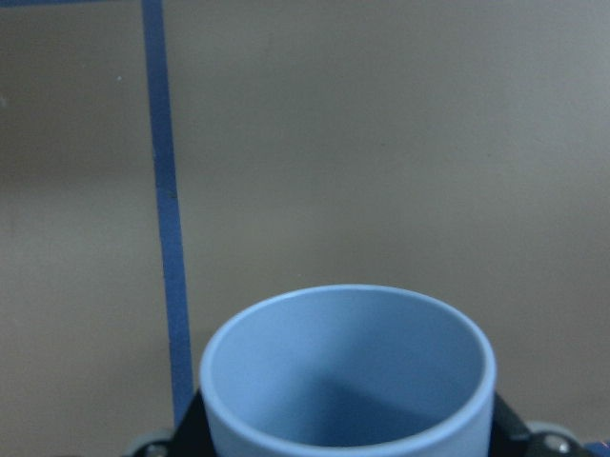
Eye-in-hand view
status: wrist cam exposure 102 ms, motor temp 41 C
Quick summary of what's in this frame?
A light blue cup sits between dark gripper parts at the bottom of the view, over a plain grey-brown surface with blue lines on it.

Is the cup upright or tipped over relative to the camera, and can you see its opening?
Its open end faces up toward the camera, so you can see inside it.

From where the camera stands, is the cup seen at (x=347, y=381) or the point at (x=257, y=65) closer?
The cup seen at (x=347, y=381)

Quick one: depth of the point at (x=240, y=225)?
About 21.8 centimeters

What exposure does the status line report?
The wrist cam exposure is 102 ms.

Determine whether the point at (x=231, y=393) is positioned at a distance of less than 6 centimeters from the camera. Reply YES or NO.
NO

From the camera's point of view, is the point at (x=19, y=241) or the point at (x=431, y=314) farther away?
The point at (x=19, y=241)

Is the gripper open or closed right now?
Partly open, around an object

